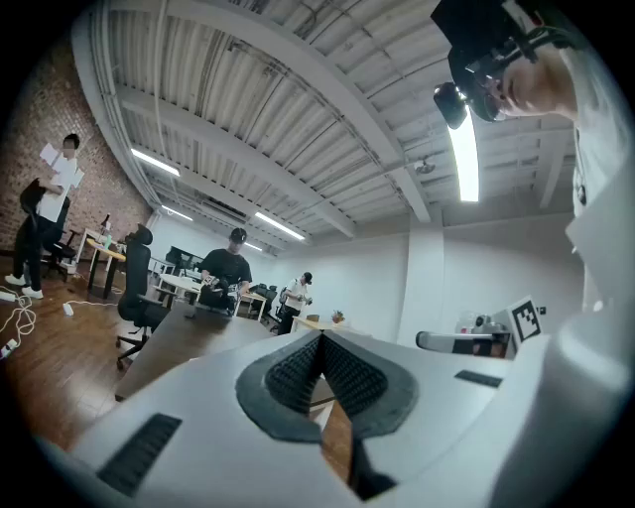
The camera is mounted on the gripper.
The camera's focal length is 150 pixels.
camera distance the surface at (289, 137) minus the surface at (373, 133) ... 0.58 m
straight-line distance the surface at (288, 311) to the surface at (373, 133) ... 2.96 m
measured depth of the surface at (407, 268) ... 2.36 m
